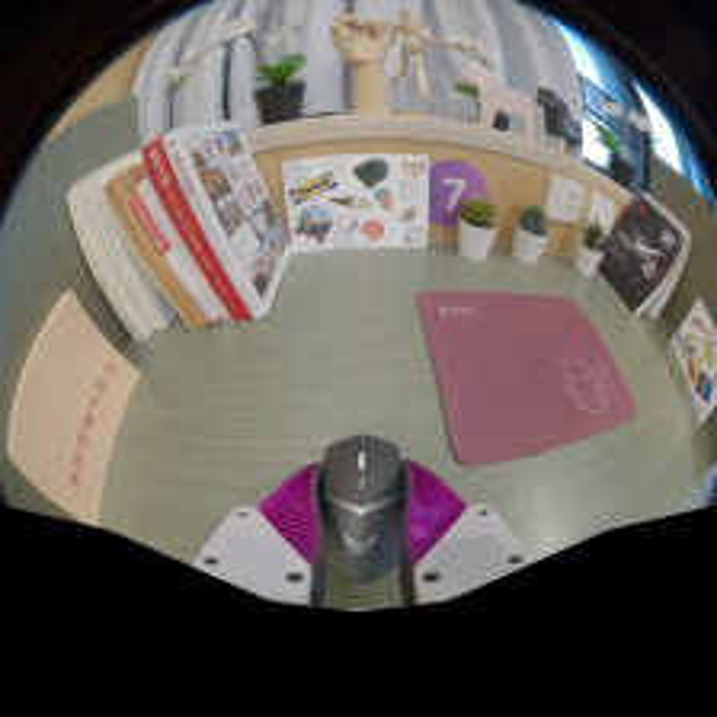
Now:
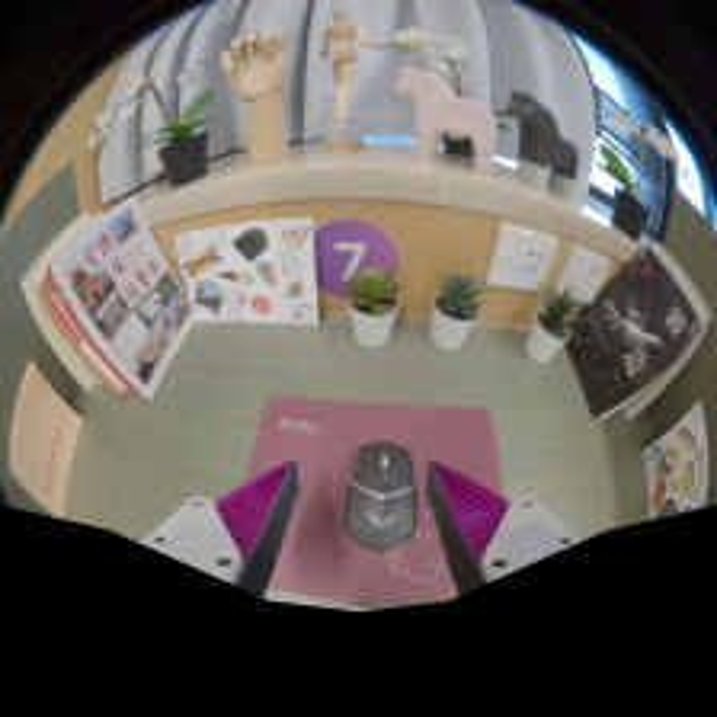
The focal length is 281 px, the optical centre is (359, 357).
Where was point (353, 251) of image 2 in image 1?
[456, 185]
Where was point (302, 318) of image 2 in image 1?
[412, 241]
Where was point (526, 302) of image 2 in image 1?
[568, 233]
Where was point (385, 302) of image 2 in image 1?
[487, 224]
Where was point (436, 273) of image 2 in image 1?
[512, 207]
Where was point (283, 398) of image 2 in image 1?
[430, 293]
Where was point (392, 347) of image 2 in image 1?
[491, 261]
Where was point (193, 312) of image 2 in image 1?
[292, 242]
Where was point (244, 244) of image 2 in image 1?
[365, 172]
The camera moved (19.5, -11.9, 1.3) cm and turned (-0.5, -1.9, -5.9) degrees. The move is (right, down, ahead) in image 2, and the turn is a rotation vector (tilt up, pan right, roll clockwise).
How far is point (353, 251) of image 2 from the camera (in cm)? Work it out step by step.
In image 1: (456, 185)
Lens distortion: too large to triangulate
Estimated depth ≈ 33.2 cm
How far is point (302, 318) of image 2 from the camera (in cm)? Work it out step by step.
In image 1: (412, 241)
Lens distortion: too large to triangulate
Estimated depth ≈ 39.1 cm
